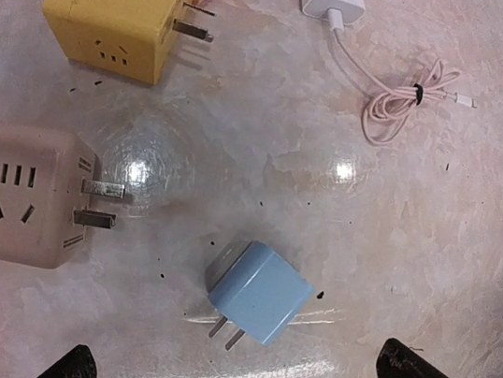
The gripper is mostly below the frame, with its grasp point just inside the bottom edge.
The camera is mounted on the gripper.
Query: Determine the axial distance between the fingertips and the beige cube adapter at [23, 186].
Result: 4.0cm or so.
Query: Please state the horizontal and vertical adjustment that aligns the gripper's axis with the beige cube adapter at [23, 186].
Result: You'd move 8.2cm left and 4.3cm up.
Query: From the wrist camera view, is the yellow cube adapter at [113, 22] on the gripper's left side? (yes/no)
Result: Yes
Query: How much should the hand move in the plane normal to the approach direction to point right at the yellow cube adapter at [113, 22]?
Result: Move 5.1cm left and 10.2cm up.
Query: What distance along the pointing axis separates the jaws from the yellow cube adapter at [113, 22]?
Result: 7.8cm or so.
